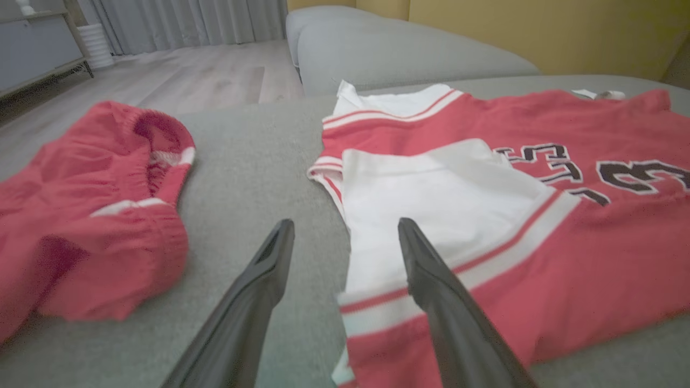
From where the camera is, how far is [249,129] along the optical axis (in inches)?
10.84

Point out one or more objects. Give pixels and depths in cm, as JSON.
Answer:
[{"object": "white sleeve", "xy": [431, 200], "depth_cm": 16.5}]

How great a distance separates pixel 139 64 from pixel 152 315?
3186 mm

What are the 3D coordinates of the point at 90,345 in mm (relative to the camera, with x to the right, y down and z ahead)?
(-121, 66, 119)

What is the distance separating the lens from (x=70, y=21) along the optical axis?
184.7 cm

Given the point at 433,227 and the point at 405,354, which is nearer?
the point at 405,354

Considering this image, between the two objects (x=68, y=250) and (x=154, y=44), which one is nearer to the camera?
(x=68, y=250)

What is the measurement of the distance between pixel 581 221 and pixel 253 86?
6.039 feet

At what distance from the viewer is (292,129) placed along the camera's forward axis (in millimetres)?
268

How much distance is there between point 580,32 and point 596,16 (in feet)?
0.130

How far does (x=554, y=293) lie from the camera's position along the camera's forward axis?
117 mm

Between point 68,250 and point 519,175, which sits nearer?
point 68,250

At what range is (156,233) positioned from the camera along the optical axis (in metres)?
0.123

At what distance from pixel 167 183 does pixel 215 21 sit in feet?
11.749

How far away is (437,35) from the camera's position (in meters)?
0.847

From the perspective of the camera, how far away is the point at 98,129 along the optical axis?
202 mm

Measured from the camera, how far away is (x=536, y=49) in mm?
684

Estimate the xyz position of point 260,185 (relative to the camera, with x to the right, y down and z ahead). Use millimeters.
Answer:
(-64, -16, 198)
